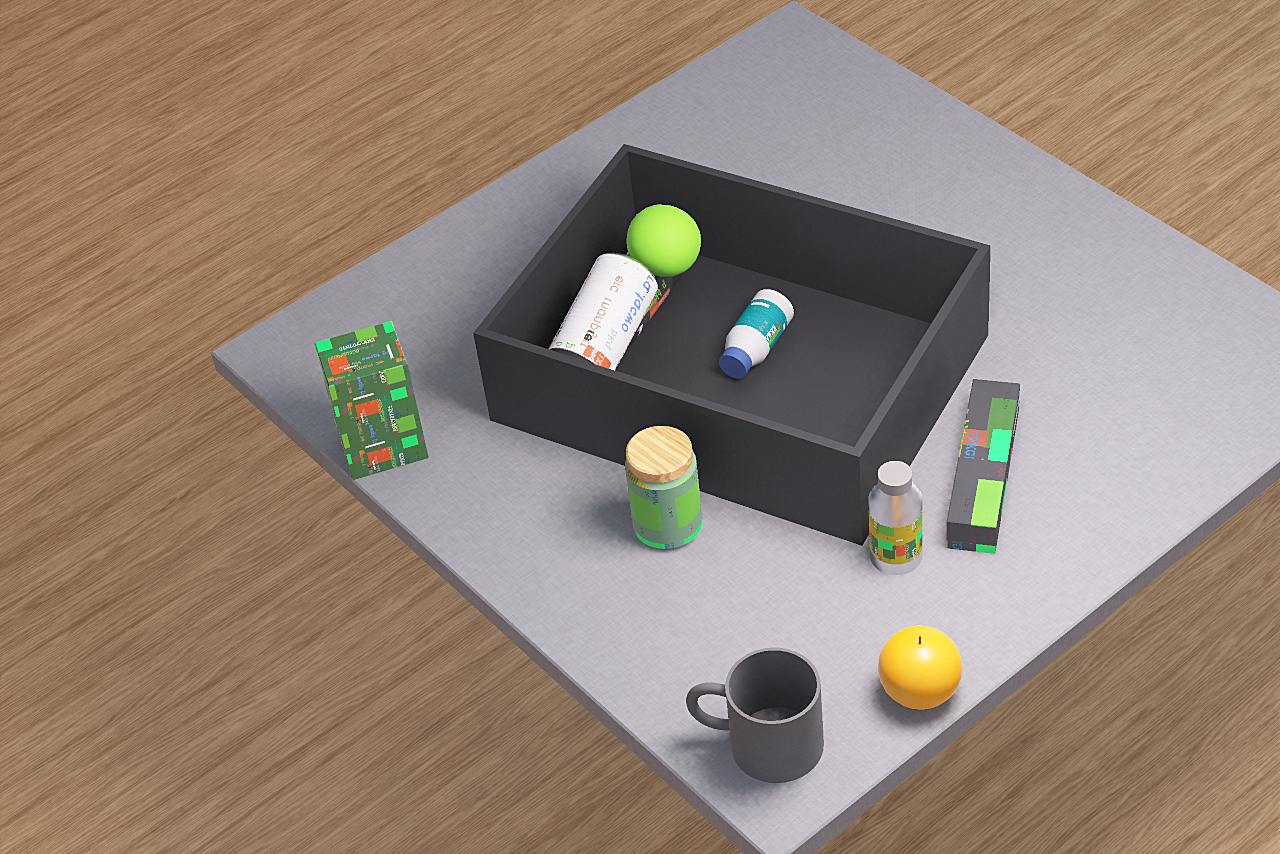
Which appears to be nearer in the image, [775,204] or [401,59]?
[775,204]

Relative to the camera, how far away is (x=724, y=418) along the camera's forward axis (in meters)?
2.136

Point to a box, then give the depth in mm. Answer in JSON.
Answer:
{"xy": [983, 466], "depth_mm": 2169}

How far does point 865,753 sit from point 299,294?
1.609m

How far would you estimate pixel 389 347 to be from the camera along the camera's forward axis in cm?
221.5

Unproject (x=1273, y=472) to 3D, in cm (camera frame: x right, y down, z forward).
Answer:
(59.0, 4.2, 219.8)

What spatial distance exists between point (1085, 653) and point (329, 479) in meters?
1.013

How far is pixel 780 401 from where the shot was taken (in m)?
2.299

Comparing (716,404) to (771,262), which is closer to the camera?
(716,404)

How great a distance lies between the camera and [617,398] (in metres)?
2.194

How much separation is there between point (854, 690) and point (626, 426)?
34.5 centimetres

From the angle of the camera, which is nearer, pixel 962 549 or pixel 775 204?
pixel 962 549

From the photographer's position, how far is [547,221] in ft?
8.258

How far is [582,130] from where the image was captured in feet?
8.587

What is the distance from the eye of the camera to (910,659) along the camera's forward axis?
6.538 ft

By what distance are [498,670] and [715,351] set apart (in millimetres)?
694

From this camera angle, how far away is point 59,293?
3.436m

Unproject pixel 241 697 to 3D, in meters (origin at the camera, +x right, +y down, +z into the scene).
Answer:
(-0.488, 0.331, 2.891)

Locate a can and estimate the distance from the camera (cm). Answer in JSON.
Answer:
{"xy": [606, 311], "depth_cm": 224.5}
